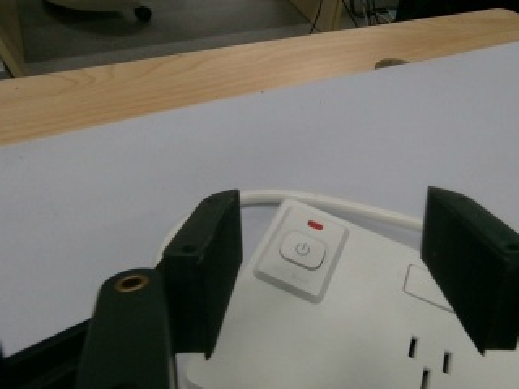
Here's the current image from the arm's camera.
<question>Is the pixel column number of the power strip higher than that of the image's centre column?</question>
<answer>yes</answer>
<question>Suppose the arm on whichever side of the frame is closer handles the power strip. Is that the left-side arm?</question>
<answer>no</answer>
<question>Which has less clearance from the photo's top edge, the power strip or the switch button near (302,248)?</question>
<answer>the switch button</answer>
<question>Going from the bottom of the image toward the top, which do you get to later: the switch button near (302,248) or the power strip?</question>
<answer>the switch button</answer>
